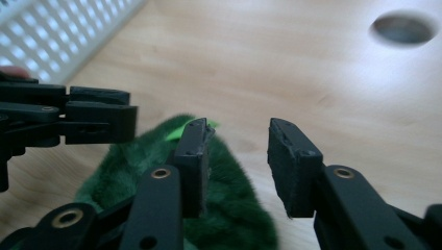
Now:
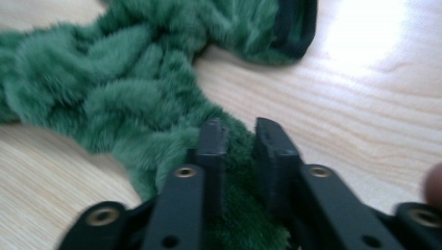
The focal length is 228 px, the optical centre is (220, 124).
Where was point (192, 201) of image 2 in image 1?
on the gripper
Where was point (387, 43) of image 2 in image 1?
out of view
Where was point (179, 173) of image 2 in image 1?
on the gripper
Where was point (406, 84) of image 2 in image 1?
out of view
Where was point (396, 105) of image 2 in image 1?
out of view
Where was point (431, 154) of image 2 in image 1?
out of view
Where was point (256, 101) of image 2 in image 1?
out of view
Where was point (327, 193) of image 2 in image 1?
on the gripper
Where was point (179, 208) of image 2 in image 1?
on the gripper
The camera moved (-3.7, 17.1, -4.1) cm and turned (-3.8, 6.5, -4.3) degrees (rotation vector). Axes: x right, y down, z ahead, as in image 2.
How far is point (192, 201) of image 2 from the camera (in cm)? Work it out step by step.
In image 1: it moves with the camera, so can't triangulate
Depth ≈ 5.5 cm
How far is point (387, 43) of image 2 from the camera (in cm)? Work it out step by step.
In image 1: out of view, so can't triangulate
Depth ≈ 15.3 cm
